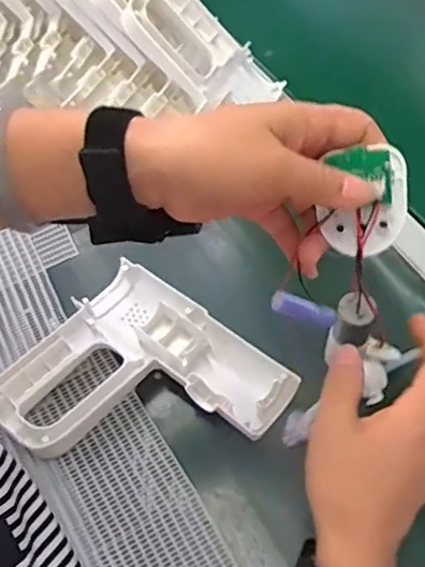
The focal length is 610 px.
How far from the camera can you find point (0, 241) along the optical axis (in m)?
0.65

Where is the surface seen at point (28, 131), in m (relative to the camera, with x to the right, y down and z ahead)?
(-0.095, -0.078, 0.326)

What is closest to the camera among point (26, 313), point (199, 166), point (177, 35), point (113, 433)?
point (199, 166)

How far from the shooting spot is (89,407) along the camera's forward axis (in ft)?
1.60

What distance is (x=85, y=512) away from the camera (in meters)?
0.47

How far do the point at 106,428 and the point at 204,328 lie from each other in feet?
0.39

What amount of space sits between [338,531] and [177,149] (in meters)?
0.21

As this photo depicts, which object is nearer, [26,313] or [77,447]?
[77,447]

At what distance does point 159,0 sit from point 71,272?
0.30 meters

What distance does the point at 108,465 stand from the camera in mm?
488

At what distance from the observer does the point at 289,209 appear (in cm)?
36.3

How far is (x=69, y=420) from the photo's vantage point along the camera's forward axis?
48.2cm

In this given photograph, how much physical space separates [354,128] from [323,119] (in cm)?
1.9

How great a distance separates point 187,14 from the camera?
696 mm

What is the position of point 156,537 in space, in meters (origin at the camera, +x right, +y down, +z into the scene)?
(-0.043, 0.194, 0.452)

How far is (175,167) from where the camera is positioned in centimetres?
30.2

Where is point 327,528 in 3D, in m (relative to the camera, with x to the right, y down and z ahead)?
(0.060, 0.129, 0.308)

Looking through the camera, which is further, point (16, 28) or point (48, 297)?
point (16, 28)

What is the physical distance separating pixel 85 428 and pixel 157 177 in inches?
10.73

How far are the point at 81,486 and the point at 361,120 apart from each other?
34.6 centimetres

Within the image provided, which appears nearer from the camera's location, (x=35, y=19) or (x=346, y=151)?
(x=346, y=151)

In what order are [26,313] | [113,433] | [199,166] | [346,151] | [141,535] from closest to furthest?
1. [199,166]
2. [346,151]
3. [141,535]
4. [113,433]
5. [26,313]

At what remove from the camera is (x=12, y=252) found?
25.11 inches
